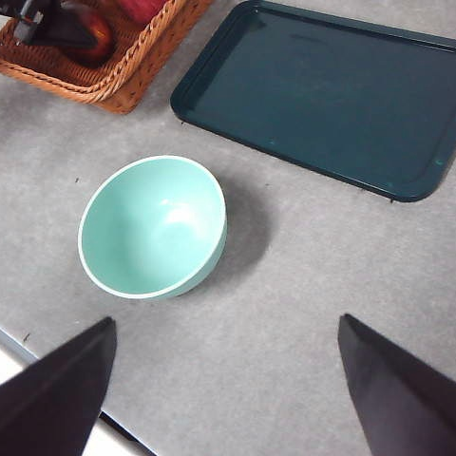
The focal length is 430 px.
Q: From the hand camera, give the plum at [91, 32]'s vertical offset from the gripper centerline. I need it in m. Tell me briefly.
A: Jog 0.099 metres up.
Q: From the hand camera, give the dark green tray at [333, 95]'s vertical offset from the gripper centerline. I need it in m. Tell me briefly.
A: Jog 0.042 metres up.
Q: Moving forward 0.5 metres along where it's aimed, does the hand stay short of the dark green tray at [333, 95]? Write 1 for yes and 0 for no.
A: 0
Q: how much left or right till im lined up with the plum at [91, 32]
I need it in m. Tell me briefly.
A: 0.142 metres left, roughly.
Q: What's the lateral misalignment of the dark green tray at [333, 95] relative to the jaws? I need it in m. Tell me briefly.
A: Around 0.098 metres right.
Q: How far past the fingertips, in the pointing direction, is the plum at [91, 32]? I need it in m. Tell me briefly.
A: Roughly 0.392 metres ahead of the tips.
